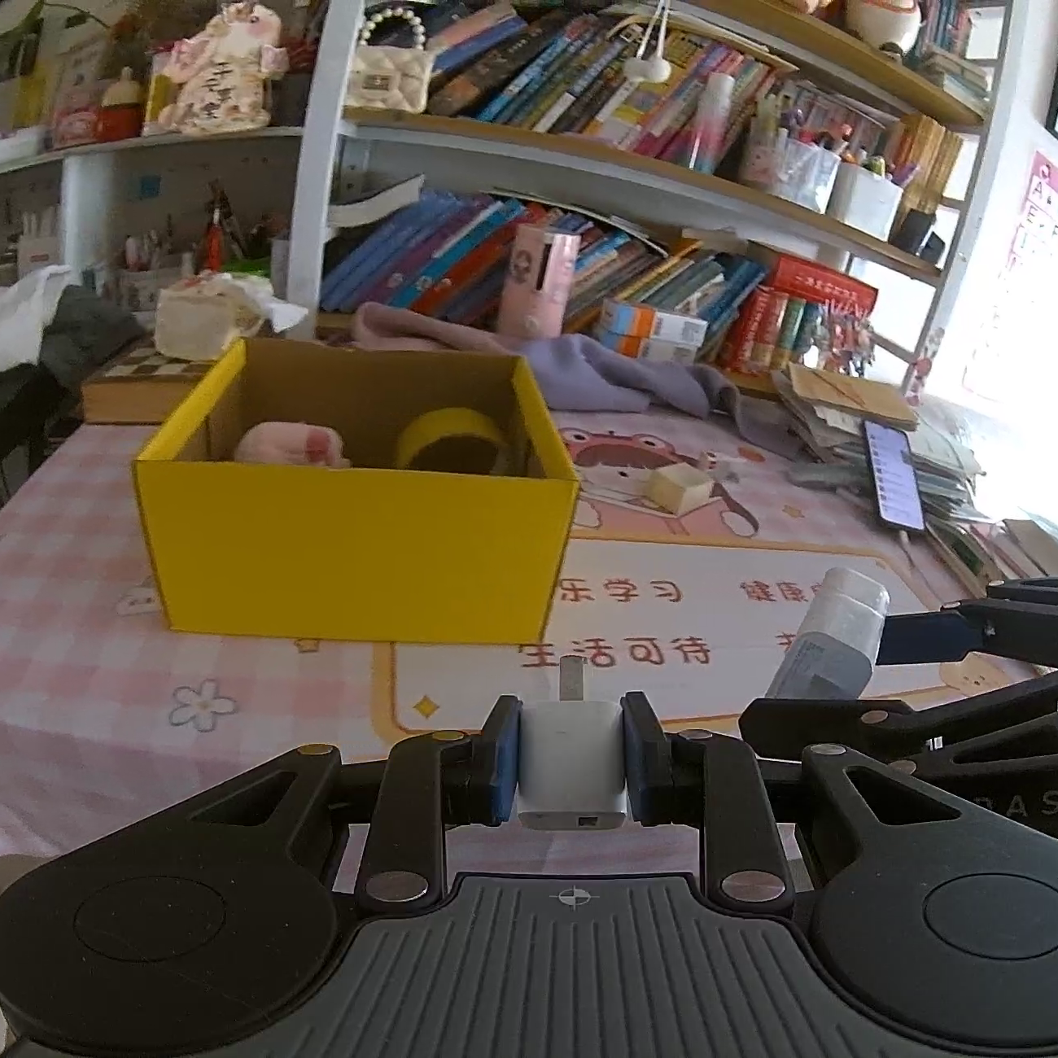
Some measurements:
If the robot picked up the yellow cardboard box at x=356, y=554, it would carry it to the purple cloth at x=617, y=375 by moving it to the right in the frame.
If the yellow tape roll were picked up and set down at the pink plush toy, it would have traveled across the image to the left.
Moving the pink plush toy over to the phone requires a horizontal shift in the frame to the right.
